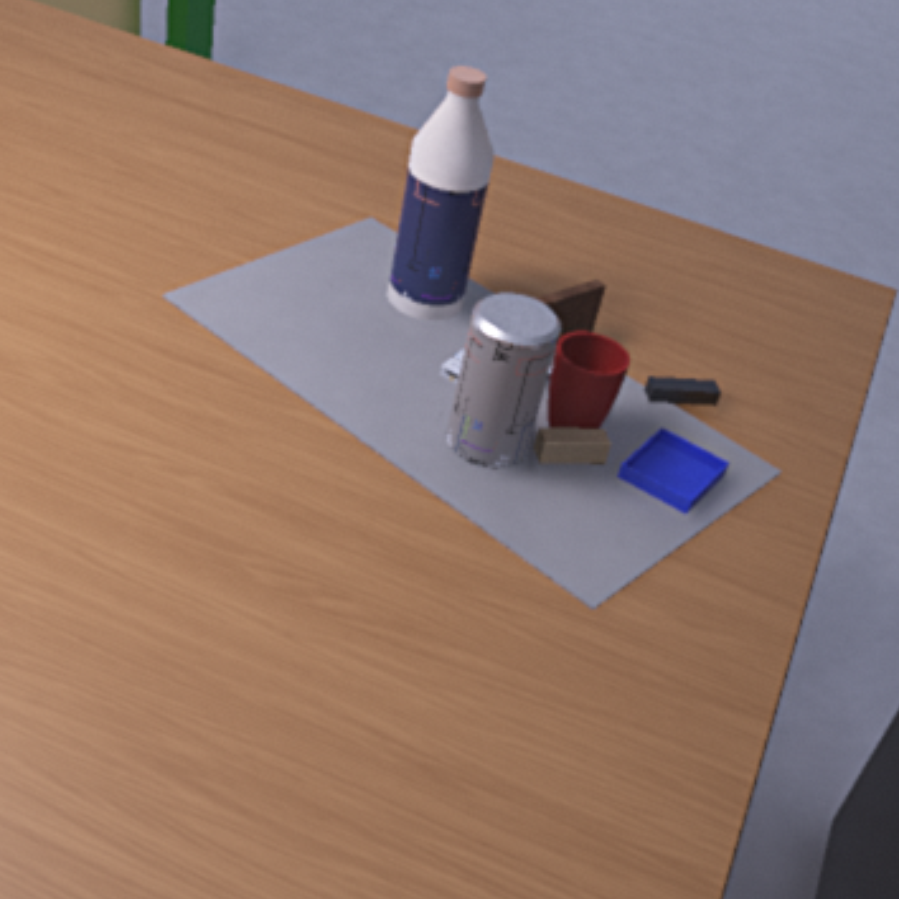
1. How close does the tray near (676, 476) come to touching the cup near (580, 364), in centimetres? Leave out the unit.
3.6
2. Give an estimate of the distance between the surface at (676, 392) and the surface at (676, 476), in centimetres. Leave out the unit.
10.5
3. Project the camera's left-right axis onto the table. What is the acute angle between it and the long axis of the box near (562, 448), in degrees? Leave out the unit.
11
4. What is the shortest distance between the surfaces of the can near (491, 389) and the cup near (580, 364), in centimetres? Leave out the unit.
2.1
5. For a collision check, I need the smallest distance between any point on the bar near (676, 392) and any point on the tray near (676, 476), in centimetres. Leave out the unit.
5.3
